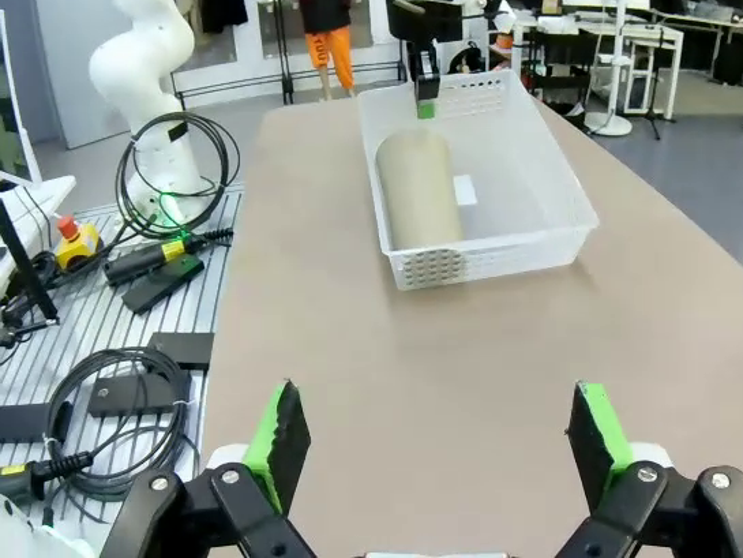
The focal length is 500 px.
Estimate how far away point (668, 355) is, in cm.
41.6
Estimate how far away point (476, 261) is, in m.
0.48
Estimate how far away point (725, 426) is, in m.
0.34
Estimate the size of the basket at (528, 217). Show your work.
True span ≈ 21.7 cm
Edge pixels: (373, 193), (566, 161)
Span in the image = √((566 − 373)² + (193 − 161)²) = 196 px
